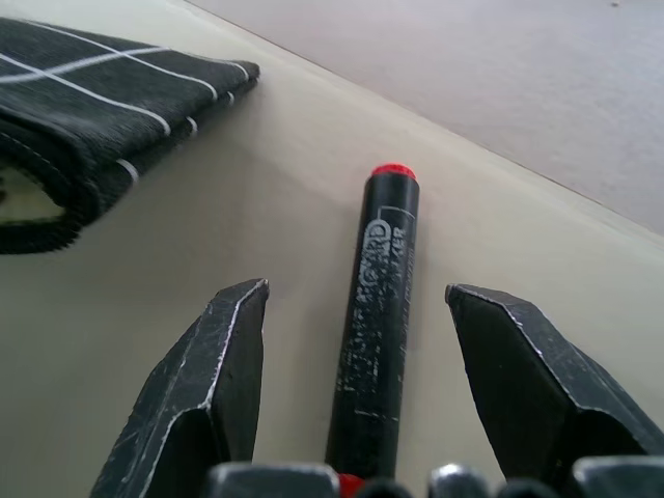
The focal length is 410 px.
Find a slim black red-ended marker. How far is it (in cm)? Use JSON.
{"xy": [363, 438], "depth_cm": 10.3}
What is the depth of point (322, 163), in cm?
16.4
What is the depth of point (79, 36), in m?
0.136
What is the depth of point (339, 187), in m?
0.158
